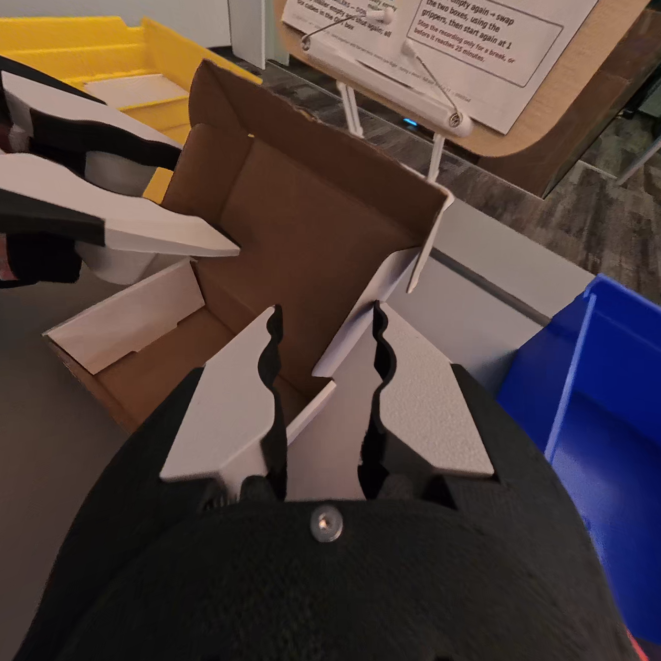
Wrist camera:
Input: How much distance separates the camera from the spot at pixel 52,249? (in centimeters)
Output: 13.5 centimeters
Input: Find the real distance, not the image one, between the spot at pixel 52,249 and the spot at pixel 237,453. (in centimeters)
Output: 14.9 centimeters
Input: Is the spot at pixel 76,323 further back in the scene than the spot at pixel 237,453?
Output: yes
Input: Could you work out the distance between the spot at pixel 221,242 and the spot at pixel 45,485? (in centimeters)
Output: 18.8 centimeters
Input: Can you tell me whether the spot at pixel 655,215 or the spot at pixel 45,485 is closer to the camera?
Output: the spot at pixel 45,485
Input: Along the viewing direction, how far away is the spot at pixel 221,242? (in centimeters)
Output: 15.6 centimeters
